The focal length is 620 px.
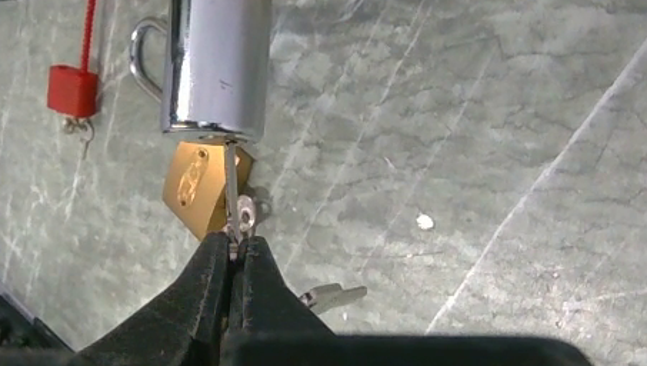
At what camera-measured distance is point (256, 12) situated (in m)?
0.142

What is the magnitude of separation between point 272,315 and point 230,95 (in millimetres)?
62

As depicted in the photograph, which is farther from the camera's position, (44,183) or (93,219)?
(44,183)

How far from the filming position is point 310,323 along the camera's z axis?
0.090 metres

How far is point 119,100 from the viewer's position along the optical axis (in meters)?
0.412

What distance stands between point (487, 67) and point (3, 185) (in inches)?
19.35

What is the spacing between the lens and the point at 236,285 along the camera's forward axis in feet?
0.360

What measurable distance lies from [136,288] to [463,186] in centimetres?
26.7

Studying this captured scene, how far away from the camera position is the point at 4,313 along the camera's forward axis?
57.4 cm

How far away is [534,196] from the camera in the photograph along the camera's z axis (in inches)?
9.33

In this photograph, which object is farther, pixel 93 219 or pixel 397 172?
pixel 93 219

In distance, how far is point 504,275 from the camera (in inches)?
9.82

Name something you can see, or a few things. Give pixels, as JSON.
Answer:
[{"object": "small key", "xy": [232, 179]}]

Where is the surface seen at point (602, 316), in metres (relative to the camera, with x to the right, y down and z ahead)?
(0.097, 0.047, 0.228)

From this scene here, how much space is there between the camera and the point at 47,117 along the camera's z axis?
0.485 metres

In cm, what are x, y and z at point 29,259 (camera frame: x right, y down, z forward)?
(-27.1, 7.0, 54.7)

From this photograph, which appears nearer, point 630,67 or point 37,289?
point 630,67

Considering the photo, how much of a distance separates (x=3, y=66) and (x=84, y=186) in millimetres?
166
